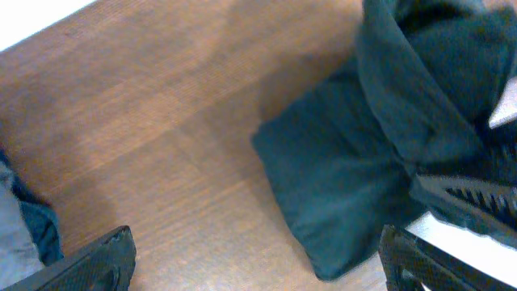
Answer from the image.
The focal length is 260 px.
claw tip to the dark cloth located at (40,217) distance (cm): 26.2
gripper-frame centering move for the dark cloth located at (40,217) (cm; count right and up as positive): -20.9, -9.9
